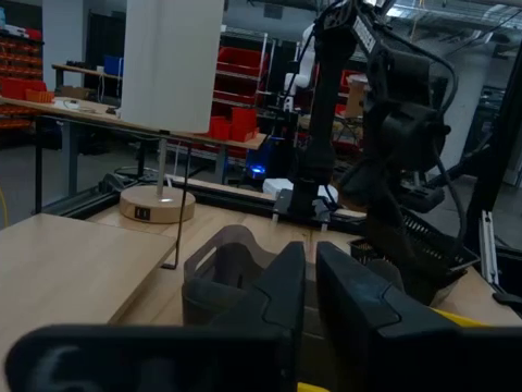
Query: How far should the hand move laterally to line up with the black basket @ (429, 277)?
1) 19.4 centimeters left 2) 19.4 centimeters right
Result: 2
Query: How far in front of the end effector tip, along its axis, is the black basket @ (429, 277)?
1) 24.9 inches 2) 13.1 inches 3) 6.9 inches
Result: 2
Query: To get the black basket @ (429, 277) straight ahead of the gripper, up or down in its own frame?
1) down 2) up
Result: 1
